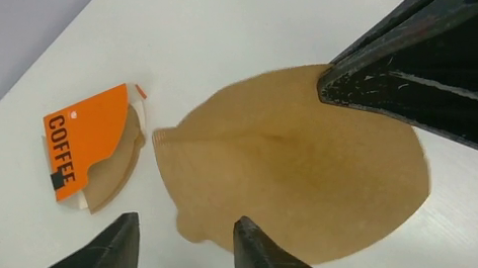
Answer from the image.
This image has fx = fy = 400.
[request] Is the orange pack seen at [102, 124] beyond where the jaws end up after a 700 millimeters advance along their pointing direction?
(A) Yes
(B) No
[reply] B
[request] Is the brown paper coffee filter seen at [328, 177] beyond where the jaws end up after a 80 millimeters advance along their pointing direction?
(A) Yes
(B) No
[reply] B
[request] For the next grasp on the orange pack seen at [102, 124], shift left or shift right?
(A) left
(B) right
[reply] A
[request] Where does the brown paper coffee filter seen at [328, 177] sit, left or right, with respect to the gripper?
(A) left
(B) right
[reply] B
